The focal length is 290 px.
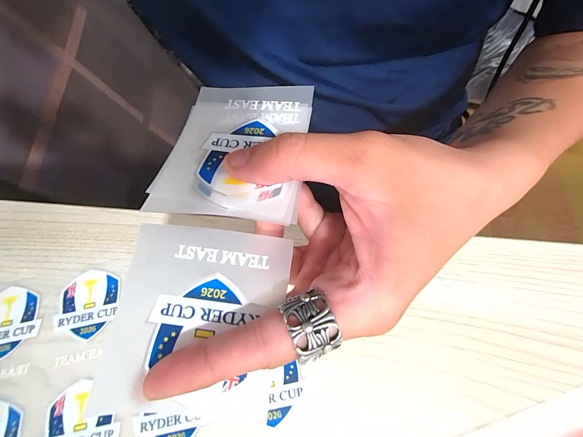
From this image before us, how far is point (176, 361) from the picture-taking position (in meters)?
0.099

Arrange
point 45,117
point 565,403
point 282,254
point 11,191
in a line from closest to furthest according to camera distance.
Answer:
1. point 282,254
2. point 565,403
3. point 11,191
4. point 45,117

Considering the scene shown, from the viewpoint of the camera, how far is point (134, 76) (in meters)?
0.759

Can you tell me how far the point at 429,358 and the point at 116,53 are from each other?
898 millimetres

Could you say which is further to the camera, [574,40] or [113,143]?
[113,143]

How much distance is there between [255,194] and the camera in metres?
0.122

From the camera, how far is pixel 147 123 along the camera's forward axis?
77.4 cm

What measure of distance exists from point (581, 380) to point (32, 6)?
0.910 meters

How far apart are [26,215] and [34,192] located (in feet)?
1.289

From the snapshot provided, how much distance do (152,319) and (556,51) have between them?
11.91 inches

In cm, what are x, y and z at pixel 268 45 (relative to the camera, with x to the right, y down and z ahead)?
(-1.9, -14.8, 24.9)

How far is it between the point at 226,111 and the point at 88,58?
0.722 m

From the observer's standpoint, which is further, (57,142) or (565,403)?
(57,142)

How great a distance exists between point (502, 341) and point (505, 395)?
0.029 m

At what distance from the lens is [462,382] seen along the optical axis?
0.167 meters

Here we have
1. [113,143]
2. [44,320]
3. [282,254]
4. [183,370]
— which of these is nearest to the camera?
[183,370]

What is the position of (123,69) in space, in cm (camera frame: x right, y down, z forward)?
(-42.3, -37.6, 73.2)

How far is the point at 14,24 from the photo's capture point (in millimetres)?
520

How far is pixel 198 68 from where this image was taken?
0.911 feet

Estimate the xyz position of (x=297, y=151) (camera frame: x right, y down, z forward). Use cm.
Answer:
(0.2, -2.6, 11.4)

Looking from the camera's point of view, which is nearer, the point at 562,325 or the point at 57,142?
the point at 562,325

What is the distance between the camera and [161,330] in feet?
0.376

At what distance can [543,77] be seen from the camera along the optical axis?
0.618 feet
